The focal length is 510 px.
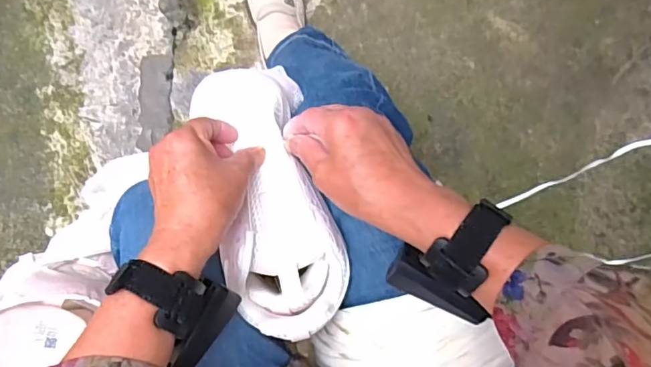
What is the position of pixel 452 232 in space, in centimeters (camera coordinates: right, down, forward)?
(7.4, 2.9, 31.4)

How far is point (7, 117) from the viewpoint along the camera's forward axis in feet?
2.748

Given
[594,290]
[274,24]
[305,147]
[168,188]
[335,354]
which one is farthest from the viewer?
[274,24]

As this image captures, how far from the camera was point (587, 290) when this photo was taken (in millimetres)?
283

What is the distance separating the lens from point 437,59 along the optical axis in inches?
34.62

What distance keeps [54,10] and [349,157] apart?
0.761 meters

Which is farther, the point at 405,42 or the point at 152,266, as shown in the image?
the point at 405,42

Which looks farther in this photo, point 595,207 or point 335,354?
point 595,207

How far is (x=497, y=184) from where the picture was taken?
2.891 feet

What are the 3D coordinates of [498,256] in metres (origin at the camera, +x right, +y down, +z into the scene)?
(0.097, 0.042, 0.305)

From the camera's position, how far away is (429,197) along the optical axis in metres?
0.329

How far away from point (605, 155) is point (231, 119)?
2.324 ft

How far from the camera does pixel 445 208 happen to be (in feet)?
1.063

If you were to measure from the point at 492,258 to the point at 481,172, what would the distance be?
601 millimetres

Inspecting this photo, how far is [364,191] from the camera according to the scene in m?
0.337

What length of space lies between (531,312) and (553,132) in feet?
2.182

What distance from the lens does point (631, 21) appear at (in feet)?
2.993

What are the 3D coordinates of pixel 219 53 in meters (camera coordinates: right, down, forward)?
(-0.182, -0.221, 0.859)

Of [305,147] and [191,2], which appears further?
[191,2]

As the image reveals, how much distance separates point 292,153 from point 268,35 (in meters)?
0.444

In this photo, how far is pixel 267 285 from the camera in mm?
431

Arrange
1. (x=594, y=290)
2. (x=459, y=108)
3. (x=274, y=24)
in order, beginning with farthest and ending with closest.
(x=459, y=108) → (x=274, y=24) → (x=594, y=290)

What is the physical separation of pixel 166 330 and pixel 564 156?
2.543 feet
